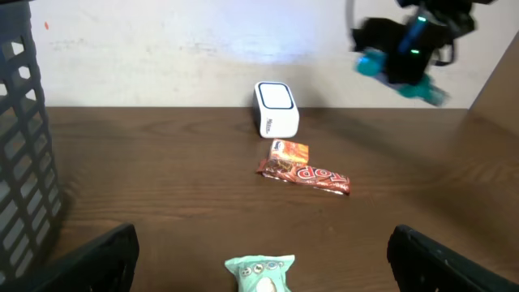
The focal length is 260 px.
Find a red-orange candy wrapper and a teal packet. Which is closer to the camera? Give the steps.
Red-orange candy wrapper: at (303, 174), depth ≈ 47.9 cm
Teal packet: at (258, 271), depth ≈ 30.2 cm
Compare the depths: 30.2 < 47.9
Closer: teal packet
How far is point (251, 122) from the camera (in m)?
0.63
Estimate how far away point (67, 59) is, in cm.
53.5
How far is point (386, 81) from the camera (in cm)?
43.9
